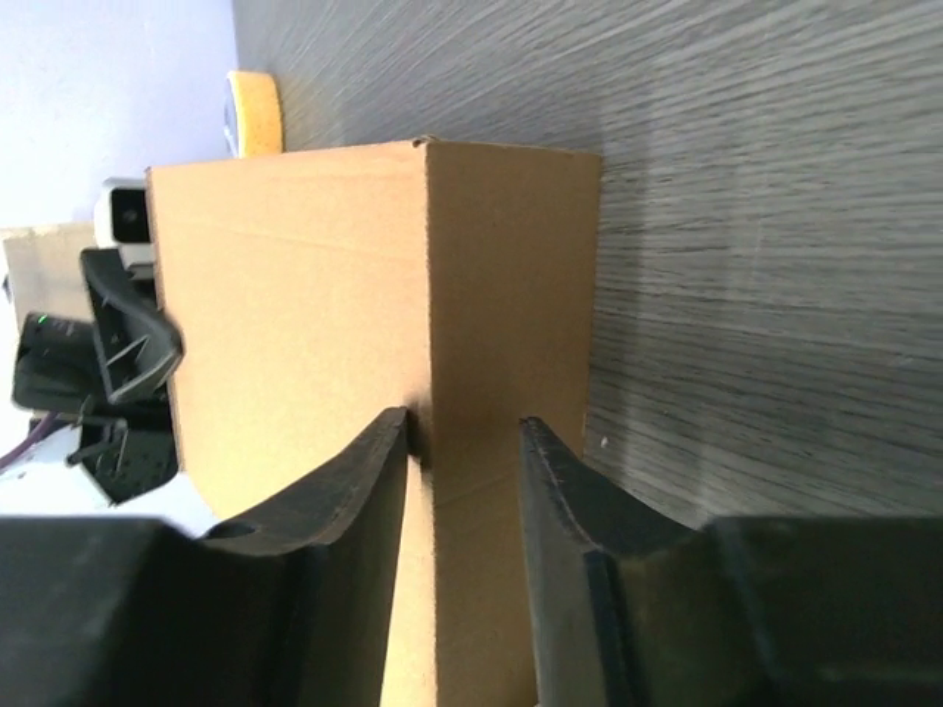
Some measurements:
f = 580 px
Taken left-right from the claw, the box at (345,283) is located 3.2 centimetres left.
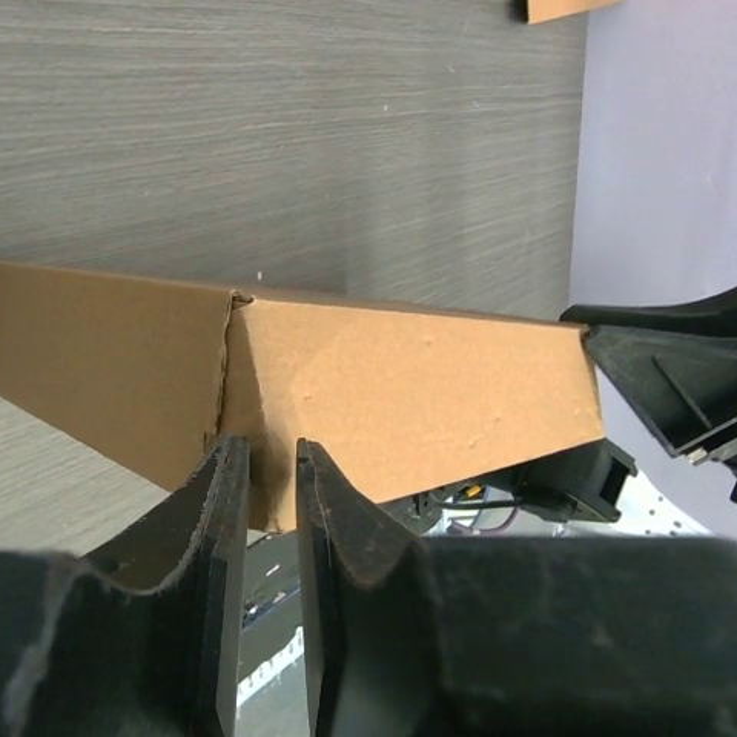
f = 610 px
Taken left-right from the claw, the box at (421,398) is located 5.0 centimetres right.
